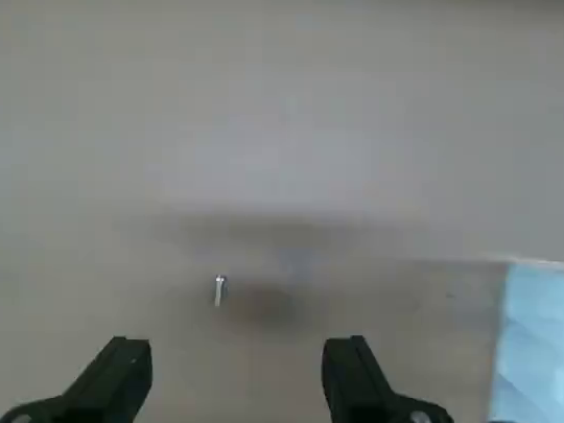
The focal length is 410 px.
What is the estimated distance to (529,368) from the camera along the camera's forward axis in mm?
340

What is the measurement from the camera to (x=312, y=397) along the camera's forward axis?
1.272ft

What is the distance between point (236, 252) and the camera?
0.38m

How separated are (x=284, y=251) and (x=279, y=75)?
0.16m

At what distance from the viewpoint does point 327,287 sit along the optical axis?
383 millimetres

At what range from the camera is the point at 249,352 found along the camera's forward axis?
38.4cm

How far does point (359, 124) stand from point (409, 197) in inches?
3.24

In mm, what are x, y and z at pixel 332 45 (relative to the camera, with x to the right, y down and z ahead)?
(46, -151, 371)

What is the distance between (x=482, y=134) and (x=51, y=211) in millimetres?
407

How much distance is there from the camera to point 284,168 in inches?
14.77

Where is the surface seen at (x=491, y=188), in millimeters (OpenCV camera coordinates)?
(194, -21, 382)

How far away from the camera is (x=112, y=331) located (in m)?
0.38

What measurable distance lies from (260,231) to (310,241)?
0.05m

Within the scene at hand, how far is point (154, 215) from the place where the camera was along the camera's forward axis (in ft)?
1.23

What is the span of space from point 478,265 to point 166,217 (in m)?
0.30

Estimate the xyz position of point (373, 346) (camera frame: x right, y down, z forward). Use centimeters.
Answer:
(8.7, 12.9, 38.7)

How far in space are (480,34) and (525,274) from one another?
0.722ft

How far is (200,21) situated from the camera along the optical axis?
366mm
